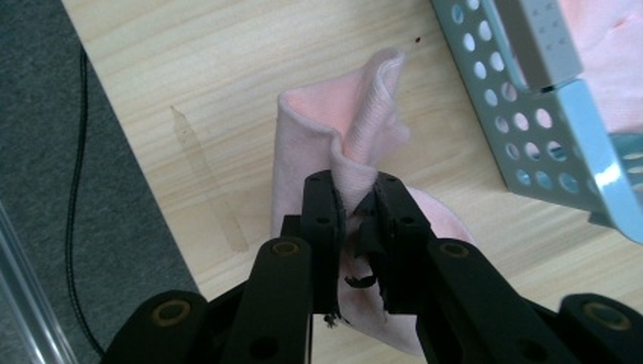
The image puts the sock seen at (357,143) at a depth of 104 mm.
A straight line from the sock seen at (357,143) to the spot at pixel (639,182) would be 140 mm long.
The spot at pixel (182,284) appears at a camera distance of 832 mm.
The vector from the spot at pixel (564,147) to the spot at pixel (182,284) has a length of 876 mm.
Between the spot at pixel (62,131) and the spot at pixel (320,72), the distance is 875 mm.
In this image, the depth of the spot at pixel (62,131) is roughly 792 mm.
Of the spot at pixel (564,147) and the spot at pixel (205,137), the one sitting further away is the spot at pixel (205,137).
